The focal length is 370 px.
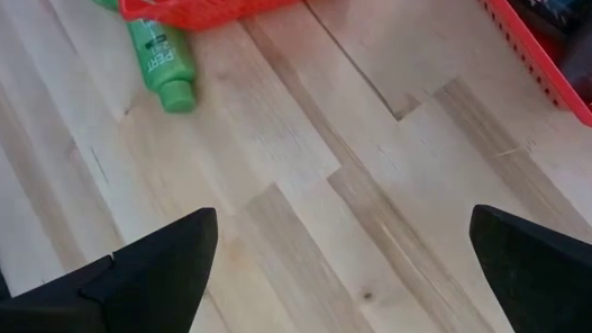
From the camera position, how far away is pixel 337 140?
0.760 ft

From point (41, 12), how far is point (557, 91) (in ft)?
1.339

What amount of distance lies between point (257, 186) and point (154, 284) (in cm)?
17.8

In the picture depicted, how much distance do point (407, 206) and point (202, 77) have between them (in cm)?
17.2

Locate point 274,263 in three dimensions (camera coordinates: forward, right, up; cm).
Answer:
(24.5, -1.4, -6.5)

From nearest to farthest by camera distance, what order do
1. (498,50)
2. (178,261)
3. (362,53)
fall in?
(178,261) < (498,50) < (362,53)

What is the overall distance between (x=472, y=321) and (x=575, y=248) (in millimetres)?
146

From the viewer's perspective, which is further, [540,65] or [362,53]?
[362,53]

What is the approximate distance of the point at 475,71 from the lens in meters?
0.201

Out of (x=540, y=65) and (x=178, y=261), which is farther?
(x=540, y=65)

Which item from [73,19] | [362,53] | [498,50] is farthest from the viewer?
[73,19]

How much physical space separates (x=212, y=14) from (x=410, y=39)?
13.0 centimetres

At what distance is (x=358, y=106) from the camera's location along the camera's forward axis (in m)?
0.227

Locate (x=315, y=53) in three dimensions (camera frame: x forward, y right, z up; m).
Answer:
(0.240, 0.013, 0.074)

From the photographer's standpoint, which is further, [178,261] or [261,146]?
[261,146]

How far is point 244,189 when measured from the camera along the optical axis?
25.6cm

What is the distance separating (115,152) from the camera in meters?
0.302

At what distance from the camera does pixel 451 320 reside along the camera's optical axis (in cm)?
20.1

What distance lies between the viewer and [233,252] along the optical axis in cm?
25.7

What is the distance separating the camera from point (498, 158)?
0.640 ft

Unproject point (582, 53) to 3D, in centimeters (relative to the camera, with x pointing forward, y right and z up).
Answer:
(14.5, 12.0, 4.7)

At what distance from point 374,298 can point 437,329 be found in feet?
0.127

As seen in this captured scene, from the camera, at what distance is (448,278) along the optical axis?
0.202m
